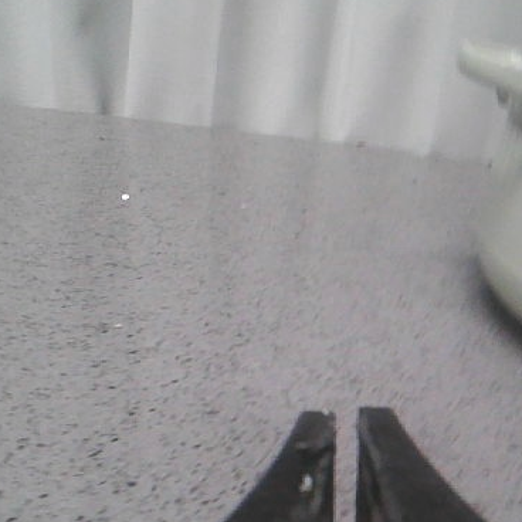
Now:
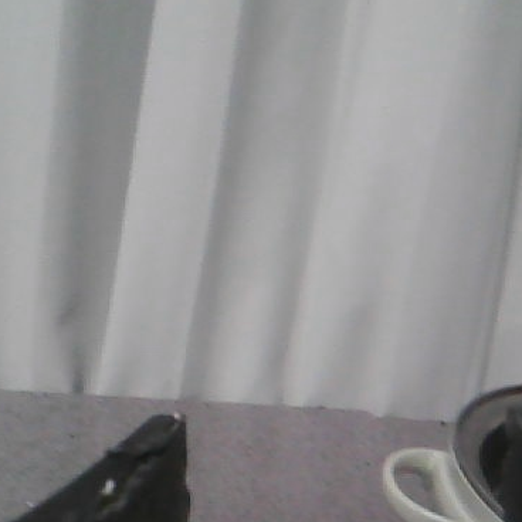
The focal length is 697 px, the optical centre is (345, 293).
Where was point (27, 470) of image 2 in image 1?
[59, 158]
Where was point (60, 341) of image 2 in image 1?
[82, 54]
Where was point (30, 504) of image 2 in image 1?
[65, 178]
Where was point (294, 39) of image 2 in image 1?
out of view
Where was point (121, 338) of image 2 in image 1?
[147, 52]
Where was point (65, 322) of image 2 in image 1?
[87, 32]
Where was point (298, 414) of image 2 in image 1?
[338, 147]
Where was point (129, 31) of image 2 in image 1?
out of view
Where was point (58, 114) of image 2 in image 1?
out of view
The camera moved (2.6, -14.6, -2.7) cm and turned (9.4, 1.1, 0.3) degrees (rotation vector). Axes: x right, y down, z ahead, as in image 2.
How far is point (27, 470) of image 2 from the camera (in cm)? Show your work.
In image 1: (59, 158)
Lens distortion: small
With the camera's turn undone = (59, 158) rotated by (-9.4, -1.1, -0.3) degrees = (48, 275)
Parallax in y = 275 − 470 = -195 px
Pixels from centre = 275 − 293 = -18 px
Depth = (focal length × move down − pixels from centre × move ahead) ÷ parallax = (697 × (-14.6) − (-18) × (-2.7)) ÷ (-195) = (-10176.2 − 48.6) ÷ (-195) = -10224.8 ÷ (-195) = 52.4 cm
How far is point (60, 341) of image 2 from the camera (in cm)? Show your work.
In image 1: (82, 54)
Lens distortion: small
With the camera's turn undone = (82, 54) rotated by (-9.4, -1.1, -0.3) degrees = (77, 176)
Parallax in y = 176 − 341 = -165 px
Pixels from centre = 176 − 293 = -117 px
Depth = (focal length × move down − pixels from centre × move ahead) ÷ parallax = (697 × (-14.6) − (-117) × (-2.7)) ÷ (-165) = (-10176.2 − 315.9) ÷ (-165) = -10492.1 ÷ (-165) = 63.6 cm
